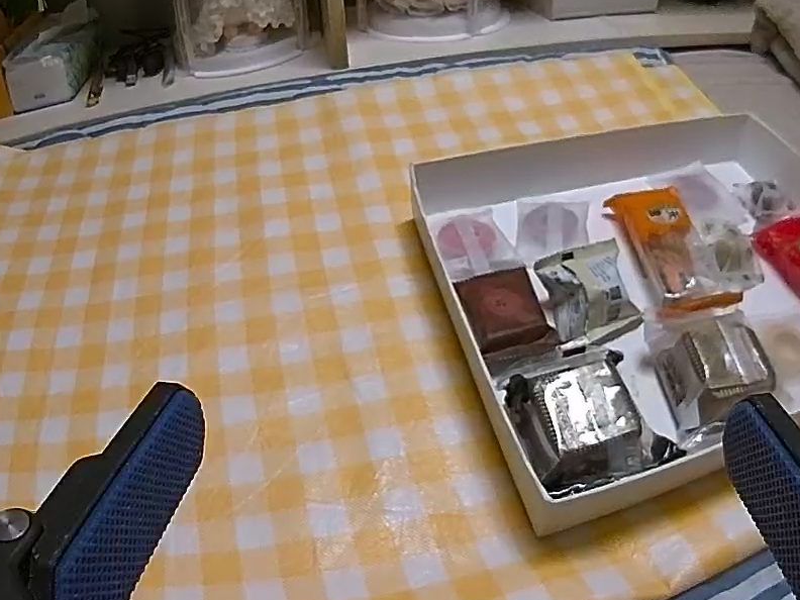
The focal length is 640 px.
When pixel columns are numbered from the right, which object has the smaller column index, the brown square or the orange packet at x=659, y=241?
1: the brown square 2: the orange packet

2

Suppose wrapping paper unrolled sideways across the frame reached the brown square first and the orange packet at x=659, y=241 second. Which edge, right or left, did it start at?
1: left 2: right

1

